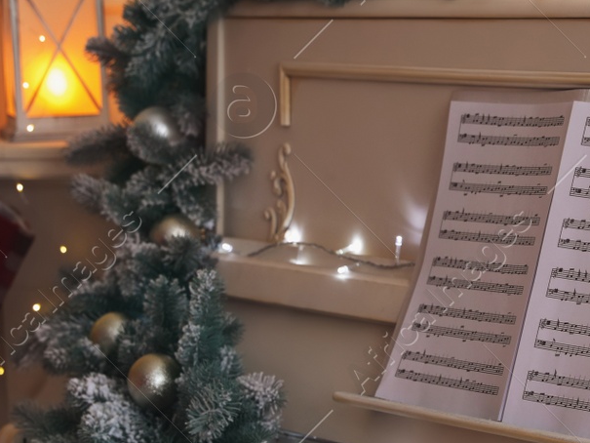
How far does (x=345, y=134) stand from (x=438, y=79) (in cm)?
18

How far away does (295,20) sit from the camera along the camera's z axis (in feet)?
6.52

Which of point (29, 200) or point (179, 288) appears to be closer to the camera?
point (179, 288)

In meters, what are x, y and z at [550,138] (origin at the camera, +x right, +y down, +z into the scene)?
(0.30, -0.10, 1.62)

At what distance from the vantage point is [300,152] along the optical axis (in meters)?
1.97

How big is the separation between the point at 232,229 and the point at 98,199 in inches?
8.0

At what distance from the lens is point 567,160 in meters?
1.58

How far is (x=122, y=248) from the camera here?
205 centimetres

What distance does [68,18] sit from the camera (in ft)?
8.43

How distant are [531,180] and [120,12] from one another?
53.9 inches

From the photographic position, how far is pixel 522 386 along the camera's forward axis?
1.55 meters

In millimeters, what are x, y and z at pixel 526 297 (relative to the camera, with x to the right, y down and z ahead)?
(270, 88, 1586)

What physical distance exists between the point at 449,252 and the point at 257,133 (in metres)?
0.45

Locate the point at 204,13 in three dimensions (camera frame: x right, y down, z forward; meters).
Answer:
(-0.13, -0.31, 2.06)

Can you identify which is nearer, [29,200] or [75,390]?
[75,390]

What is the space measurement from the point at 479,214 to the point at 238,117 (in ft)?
1.69

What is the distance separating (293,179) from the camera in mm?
1989

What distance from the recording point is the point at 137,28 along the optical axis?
2.16 meters

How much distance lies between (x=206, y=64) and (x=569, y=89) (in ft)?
2.26

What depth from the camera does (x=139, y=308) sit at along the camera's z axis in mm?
2016
